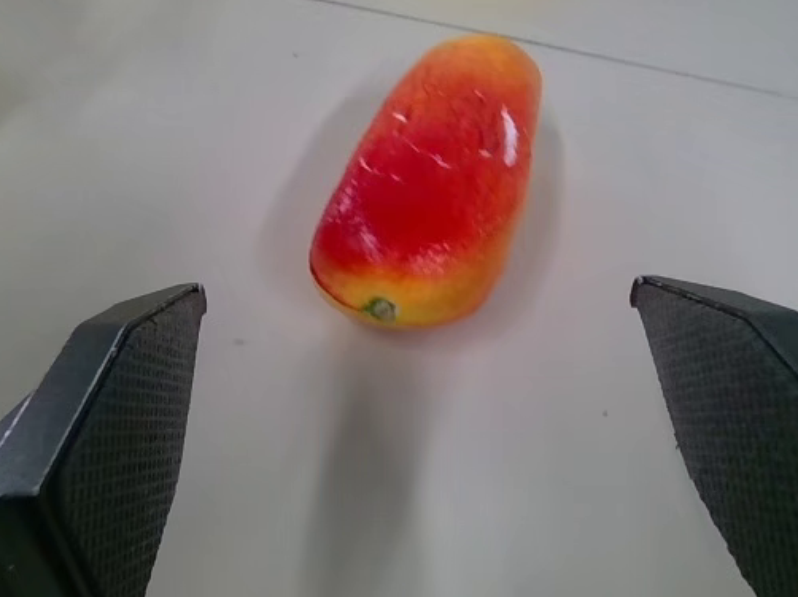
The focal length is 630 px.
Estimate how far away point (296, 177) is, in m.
0.21
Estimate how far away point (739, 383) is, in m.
0.07
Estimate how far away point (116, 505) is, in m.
0.07
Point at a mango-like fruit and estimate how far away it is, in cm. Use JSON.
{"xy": [414, 234], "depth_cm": 14.8}
